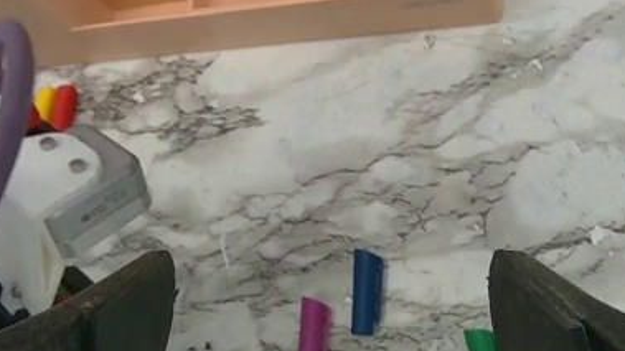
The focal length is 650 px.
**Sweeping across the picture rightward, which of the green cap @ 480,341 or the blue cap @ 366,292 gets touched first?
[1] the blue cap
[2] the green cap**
1

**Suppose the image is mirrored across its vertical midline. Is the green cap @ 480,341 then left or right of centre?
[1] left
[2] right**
1

